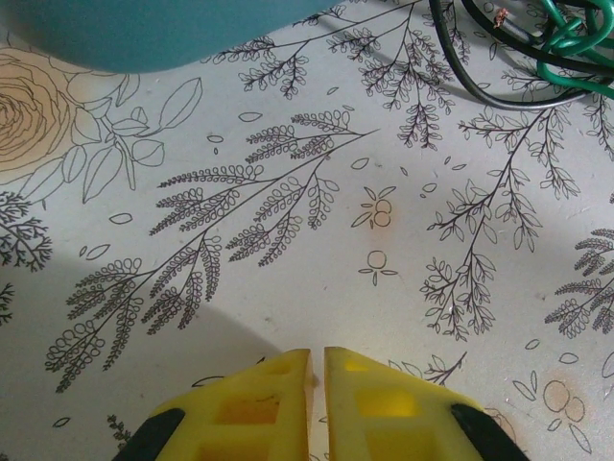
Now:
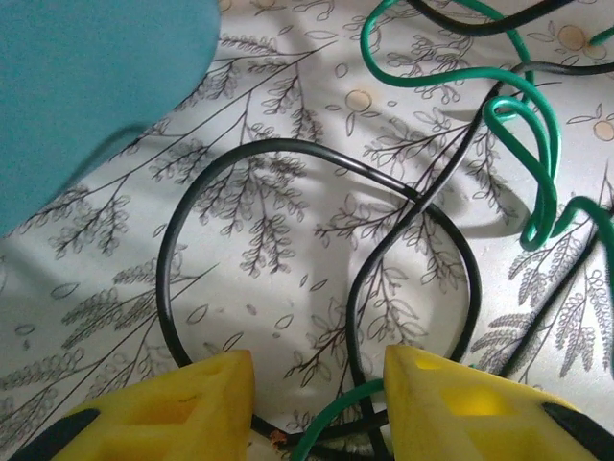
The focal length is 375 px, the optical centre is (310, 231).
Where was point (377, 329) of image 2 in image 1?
[503, 212]
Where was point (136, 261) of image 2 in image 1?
[311, 110]
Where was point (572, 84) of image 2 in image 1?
out of view
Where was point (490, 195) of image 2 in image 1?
[600, 135]
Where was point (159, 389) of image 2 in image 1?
on the gripper
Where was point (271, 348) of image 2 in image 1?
[418, 204]
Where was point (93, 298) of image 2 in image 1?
[274, 129]
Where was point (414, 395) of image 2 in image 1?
on the gripper
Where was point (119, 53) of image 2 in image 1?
out of view
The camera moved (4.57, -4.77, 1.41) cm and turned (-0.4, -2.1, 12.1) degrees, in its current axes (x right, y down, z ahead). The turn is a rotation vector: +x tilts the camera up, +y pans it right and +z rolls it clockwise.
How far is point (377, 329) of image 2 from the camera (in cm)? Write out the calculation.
Match in image 1: (503, 212)
Lens distortion: small
Without the rotation = (503, 212) rotated by (0.4, 2.1, -12.1) degrees = (512, 167)
Parallax in y = 167 - 329 = -162 px
Pixels from centre = 167 - 231 = -64 px
Depth = (focal length * move down - pixels from centre * move ahead) / parallax = (375 * (-4.77) - (-64) * 1.41) / (-162) = (-1788.75 - (-90.24)) / (-162) = -1698.51 / (-162) = 10.5 cm
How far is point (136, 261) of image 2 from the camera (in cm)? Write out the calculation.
Match in image 1: (311, 110)
Lens distortion: small
Without the rotation = (311, 110) rotated by (0.4, 2.1, -12.1) degrees = (299, 108)
Parallax in x = 299 - 136 = 163 px
Pixels from centre = 299 - 310 = -11 px
Depth = (focal length * move right - pixels from centre * move ahead) / parallax = (375 * 4.57 - (-11) * 1.41) / 163 = (1713.75 - (-15.51)) / 163 = 1729.26 / 163 = 10.6 cm
